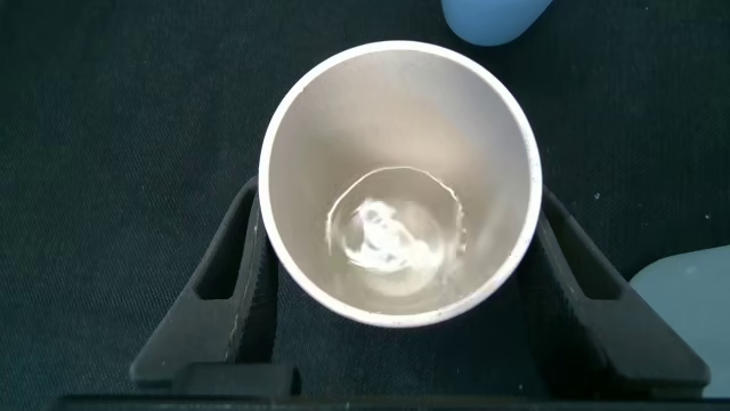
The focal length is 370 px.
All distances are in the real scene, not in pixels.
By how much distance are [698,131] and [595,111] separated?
0.05 m

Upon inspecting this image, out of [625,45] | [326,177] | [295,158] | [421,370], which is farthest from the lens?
[625,45]

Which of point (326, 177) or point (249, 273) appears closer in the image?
point (249, 273)

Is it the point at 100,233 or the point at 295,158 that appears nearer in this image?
the point at 295,158

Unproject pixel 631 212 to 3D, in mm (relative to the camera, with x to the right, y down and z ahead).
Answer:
(135, 4, 181)

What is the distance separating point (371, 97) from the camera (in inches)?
4.40

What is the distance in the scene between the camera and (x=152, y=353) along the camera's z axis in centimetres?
6.9

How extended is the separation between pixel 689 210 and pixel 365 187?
162 mm

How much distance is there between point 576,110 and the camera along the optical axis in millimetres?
197

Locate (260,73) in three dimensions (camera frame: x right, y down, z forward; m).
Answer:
(-0.061, -0.082, 0.230)

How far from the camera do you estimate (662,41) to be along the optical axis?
19.7 cm

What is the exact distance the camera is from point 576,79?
20.1 cm

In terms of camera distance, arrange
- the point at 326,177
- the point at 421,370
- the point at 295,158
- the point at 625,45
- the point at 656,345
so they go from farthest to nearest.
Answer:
the point at 625,45 → the point at 421,370 → the point at 326,177 → the point at 295,158 → the point at 656,345

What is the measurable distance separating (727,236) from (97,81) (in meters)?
0.37

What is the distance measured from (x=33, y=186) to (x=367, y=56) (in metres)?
0.25

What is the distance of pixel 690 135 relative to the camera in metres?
0.18

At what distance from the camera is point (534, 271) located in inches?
3.74

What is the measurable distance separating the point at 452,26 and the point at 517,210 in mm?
162

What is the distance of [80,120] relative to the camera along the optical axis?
9.40 inches

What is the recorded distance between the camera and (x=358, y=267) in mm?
135

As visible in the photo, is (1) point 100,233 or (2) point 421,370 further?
(1) point 100,233

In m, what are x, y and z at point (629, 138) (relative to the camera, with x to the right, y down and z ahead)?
(0.140, -0.034, 0.189)

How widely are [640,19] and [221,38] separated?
249mm
